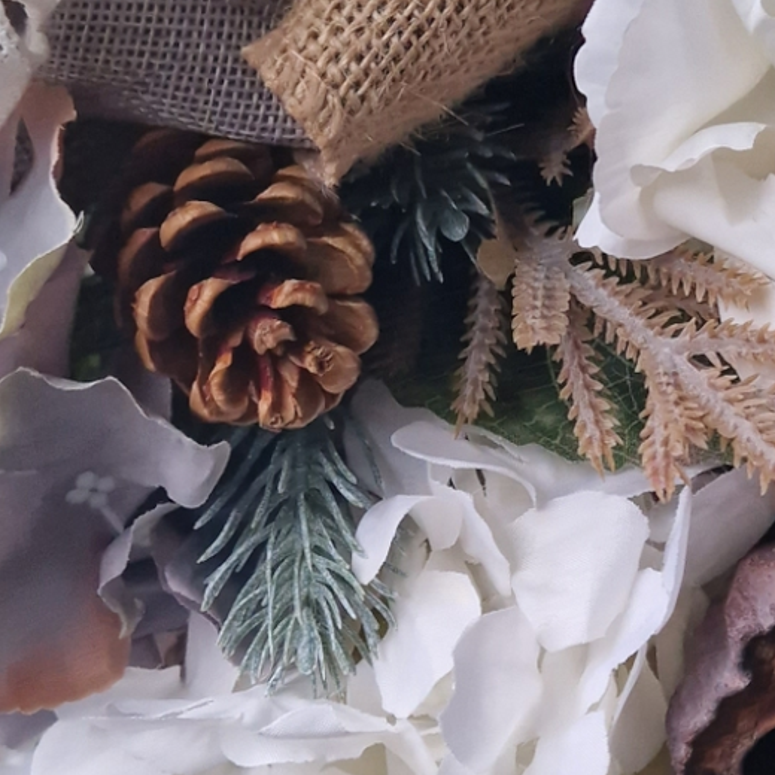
Is the brown pine cone at (239, 279)'s width bigger than 7 cm? Yes or no?

no

